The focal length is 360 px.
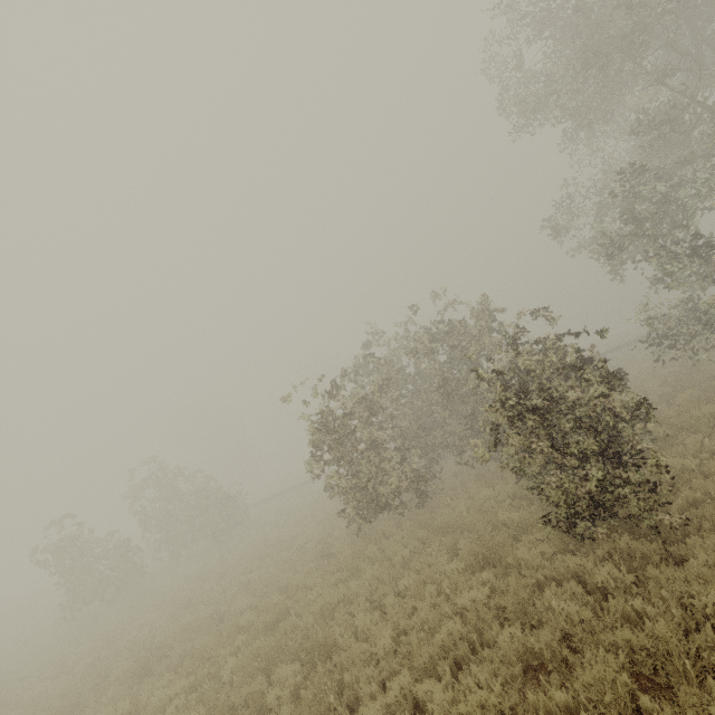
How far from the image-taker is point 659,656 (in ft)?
13.7

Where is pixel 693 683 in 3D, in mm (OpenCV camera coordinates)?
(3797, 3683, 4043)

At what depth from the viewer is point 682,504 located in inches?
276

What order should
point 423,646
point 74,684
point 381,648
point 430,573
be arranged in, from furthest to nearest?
point 74,684
point 430,573
point 381,648
point 423,646

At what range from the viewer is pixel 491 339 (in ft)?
41.5

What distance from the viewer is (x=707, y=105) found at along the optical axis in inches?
490

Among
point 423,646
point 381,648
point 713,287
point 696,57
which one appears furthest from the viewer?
point 713,287

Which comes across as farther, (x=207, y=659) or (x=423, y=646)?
(x=207, y=659)

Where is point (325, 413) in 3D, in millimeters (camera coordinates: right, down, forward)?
(-978, 1733, 10984)

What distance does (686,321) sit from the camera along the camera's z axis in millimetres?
12984

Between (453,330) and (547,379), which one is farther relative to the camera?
(453,330)

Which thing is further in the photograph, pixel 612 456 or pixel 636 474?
pixel 612 456

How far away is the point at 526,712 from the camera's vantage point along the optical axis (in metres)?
4.54

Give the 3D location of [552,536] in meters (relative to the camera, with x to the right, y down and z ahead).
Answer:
(4.15, 3.82, 7.62)

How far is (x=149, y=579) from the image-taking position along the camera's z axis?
23.3m

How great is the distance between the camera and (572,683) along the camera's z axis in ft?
15.4

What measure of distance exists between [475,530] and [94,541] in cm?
2231

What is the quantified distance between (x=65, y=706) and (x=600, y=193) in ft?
87.8

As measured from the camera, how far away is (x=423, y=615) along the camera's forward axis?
274 inches

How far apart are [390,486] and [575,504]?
212 inches

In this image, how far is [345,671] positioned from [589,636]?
156 inches
